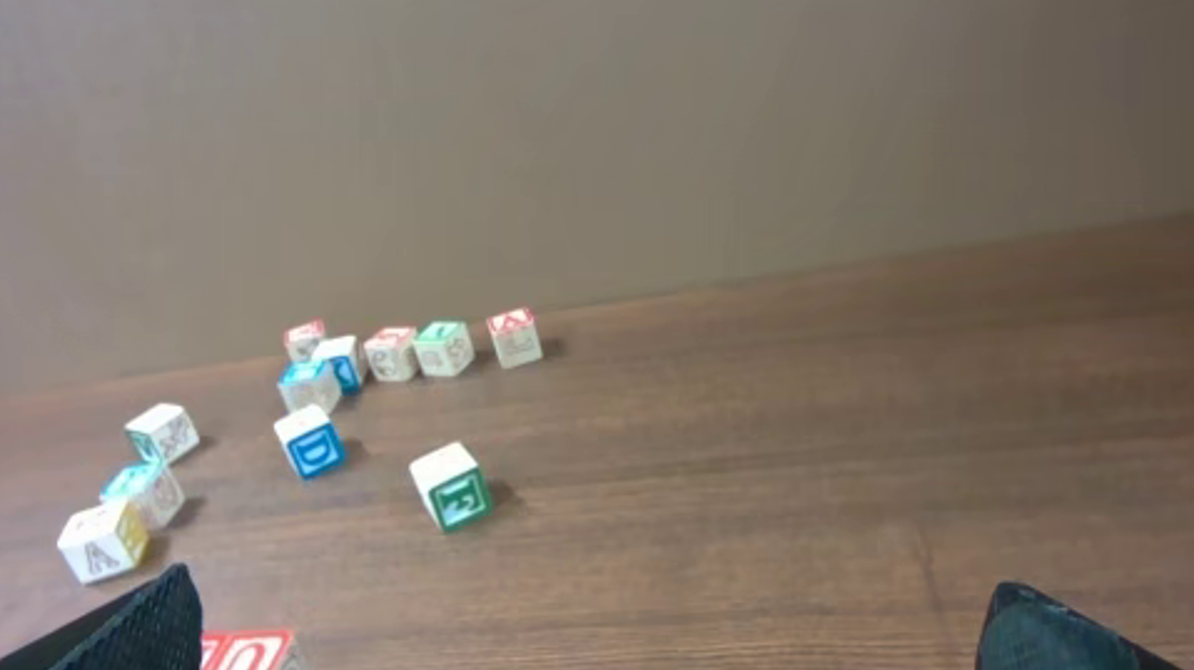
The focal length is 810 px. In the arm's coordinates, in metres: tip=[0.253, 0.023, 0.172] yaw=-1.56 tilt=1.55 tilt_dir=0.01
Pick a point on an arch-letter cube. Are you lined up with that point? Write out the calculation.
Arch-letter cube: at (103, 539)
Where the gripper would land, going straight down: below the picture
Offset right in the picture: about -0.306 m
Offset up in the picture: about 0.271 m
Picture right, in the arm's axes = (cos(yaw), sin(yaw)) = (cos(-1.56), sin(-1.56)) = (0.011, -1.000)
Picture up, in the arm's axes = (-sin(yaw), cos(yaw)) = (1.000, 0.011)
Move = offset right * picture right + offset up * picture up = -0.306 * (0.011, -1.000) + 0.271 * (1.000, 0.011) = (0.268, 0.309) m
Goal = tip + move = (0.253, 0.023) + (0.268, 0.309) = (0.521, 0.332) m
Length of the move = sqrt(0.268^2 + 0.309^2) = 0.409 m
Lined up (within 0.02 m)? 0.409 >= 0.02, so no
